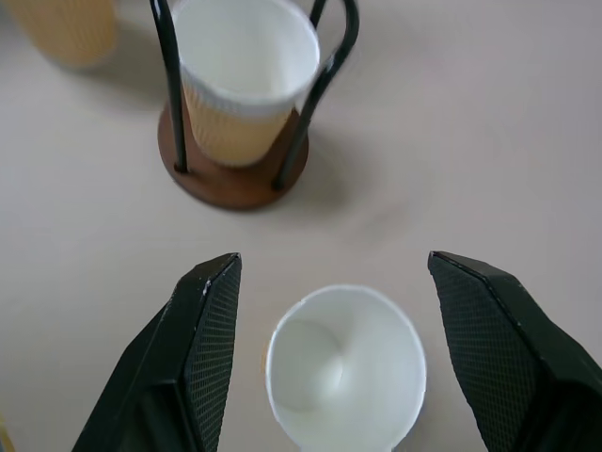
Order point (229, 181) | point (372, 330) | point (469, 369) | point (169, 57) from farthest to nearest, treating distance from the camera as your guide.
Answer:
point (229, 181), point (372, 330), point (169, 57), point (469, 369)

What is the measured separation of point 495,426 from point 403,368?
0.107 m

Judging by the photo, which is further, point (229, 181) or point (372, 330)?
point (229, 181)

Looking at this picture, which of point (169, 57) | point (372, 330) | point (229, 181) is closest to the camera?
point (169, 57)

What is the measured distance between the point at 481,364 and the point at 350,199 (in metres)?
0.208

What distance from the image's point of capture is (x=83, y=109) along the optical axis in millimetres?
249

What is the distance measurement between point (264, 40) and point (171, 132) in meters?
0.091

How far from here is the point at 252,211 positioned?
25.7 cm

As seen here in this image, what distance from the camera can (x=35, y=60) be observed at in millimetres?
251

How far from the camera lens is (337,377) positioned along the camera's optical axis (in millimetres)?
233

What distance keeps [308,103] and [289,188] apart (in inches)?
3.23

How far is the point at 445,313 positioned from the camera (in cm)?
9.5

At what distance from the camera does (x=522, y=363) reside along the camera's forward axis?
0.207ft

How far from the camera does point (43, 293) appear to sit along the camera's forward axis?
213 millimetres

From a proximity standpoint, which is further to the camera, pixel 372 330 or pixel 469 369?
pixel 372 330

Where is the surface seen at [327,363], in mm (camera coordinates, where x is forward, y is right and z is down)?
(239, 20, 88)

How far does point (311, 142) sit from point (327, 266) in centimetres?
9.5

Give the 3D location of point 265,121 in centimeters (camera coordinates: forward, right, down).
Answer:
(20.5, -1.7, -5.7)

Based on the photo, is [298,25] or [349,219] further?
[349,219]

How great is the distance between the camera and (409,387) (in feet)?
0.551

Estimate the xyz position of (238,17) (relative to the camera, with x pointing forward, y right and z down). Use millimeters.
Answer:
(201, -32, -114)

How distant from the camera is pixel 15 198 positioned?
0.733 ft

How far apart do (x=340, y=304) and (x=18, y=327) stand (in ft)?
0.590
